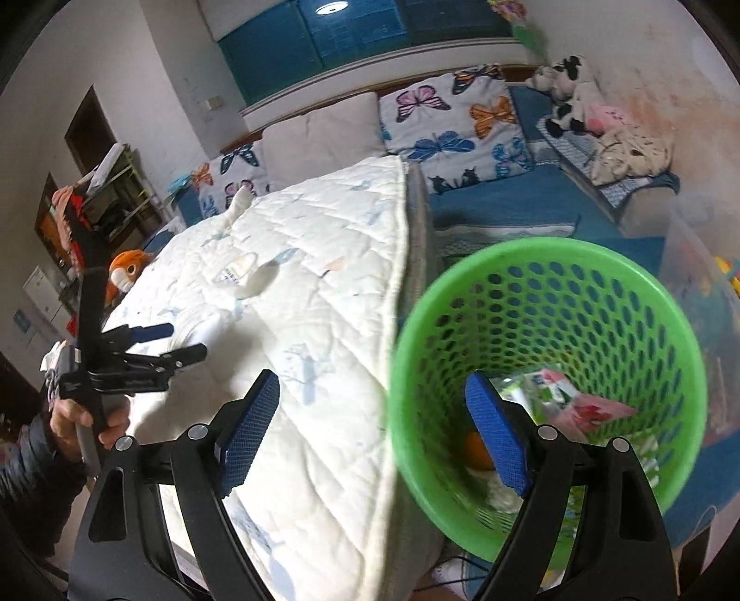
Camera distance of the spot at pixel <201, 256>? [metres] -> 0.487 metres
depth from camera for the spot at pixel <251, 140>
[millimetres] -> 1205 millimetres
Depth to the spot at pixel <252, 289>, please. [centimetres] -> 33.3 centimetres
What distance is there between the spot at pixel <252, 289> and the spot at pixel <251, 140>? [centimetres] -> 126.9 centimetres
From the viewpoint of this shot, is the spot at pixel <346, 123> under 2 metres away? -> yes
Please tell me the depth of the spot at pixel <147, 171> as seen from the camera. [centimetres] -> 144.8 centimetres
